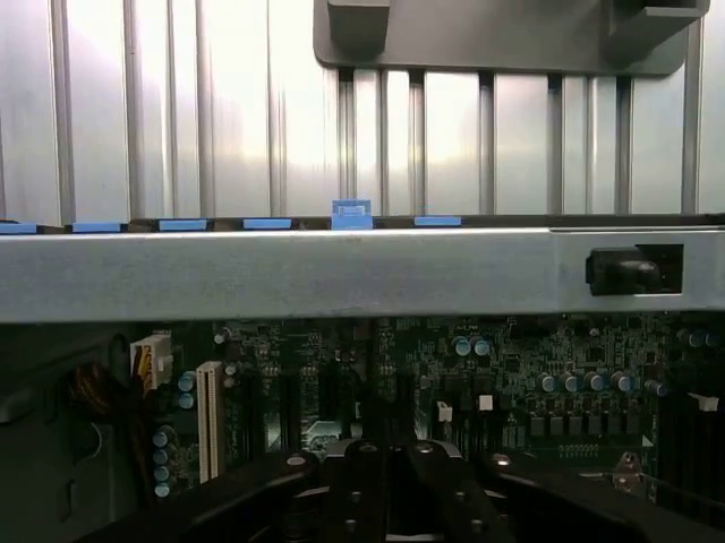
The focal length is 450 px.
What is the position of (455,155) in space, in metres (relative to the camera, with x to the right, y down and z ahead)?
(0.054, -0.069, 0.253)

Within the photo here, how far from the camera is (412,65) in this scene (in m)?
0.247

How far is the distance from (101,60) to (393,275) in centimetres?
25.0

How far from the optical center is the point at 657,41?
0.758 feet

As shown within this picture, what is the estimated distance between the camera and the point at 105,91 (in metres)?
0.246

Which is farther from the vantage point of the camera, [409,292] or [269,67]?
[269,67]

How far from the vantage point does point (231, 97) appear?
0.817ft

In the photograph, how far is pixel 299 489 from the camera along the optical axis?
0.310 ft

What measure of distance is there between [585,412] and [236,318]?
221mm

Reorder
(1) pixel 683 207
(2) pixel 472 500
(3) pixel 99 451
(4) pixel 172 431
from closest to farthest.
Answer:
(2) pixel 472 500
(3) pixel 99 451
(4) pixel 172 431
(1) pixel 683 207

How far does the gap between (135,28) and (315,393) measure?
0.225 m

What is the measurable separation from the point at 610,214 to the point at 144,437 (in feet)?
0.925

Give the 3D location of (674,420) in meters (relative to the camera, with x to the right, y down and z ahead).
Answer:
(0.170, 0.078, 0.239)

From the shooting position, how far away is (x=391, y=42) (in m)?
0.246

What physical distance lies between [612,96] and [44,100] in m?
0.320

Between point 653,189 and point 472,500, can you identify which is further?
point 653,189

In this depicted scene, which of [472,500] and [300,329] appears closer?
[472,500]

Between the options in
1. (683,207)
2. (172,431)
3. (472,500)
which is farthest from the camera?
(683,207)

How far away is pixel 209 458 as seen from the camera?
0.228 m

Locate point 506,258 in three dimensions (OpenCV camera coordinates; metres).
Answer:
(0.028, -0.004, 0.086)

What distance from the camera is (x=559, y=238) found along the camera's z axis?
0.284 feet

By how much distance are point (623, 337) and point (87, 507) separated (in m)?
0.274

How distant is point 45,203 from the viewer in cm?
24.7
